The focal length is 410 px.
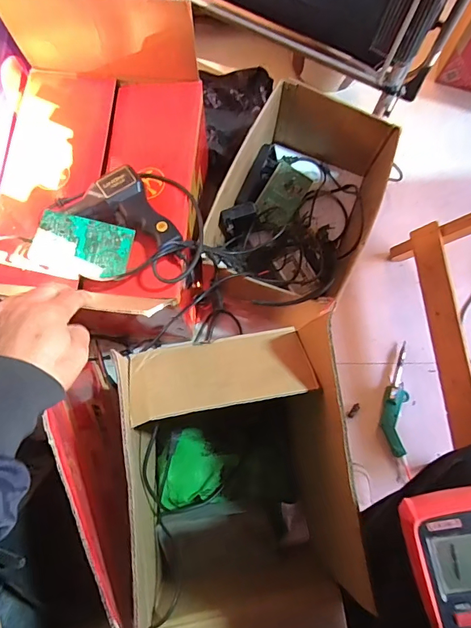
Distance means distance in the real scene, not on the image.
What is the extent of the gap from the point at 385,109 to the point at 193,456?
729mm

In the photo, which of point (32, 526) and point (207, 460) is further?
point (207, 460)

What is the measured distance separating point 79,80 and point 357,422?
0.784 m

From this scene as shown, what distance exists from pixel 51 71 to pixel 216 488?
708 millimetres

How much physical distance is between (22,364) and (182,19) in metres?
0.504

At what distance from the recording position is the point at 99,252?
577 mm

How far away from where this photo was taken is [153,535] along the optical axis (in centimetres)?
57.2

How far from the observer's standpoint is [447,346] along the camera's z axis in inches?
29.79

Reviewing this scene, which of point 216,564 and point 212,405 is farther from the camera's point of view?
point 216,564

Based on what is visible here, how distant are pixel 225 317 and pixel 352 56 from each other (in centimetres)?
53.2

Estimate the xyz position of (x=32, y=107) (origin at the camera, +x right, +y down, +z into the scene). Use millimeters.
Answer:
(-322, -327, 657)

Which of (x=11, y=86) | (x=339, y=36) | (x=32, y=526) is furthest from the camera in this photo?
(x=339, y=36)

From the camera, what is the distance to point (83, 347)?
1.242 feet

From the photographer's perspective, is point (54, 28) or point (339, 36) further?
point (339, 36)

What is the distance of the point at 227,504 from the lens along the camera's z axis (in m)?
0.604

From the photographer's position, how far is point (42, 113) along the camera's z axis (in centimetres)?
65.6

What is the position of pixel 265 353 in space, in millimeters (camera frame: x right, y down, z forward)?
(38, 50, 526)

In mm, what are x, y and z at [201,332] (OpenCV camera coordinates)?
(-70, 38, 861)

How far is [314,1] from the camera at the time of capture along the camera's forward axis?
2.349 ft

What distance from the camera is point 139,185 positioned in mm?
602

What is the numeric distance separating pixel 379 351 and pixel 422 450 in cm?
20.4

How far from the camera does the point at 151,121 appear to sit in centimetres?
66.6

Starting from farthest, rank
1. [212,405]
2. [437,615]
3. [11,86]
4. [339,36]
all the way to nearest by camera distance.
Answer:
[339,36] > [11,86] > [212,405] > [437,615]
